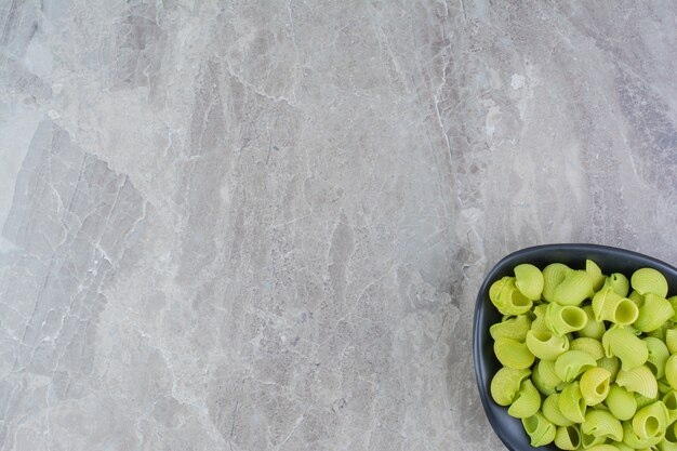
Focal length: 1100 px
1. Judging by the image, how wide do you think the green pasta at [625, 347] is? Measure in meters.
0.017 metres
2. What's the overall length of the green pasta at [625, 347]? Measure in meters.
0.029 metres
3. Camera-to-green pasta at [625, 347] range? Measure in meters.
0.648 metres
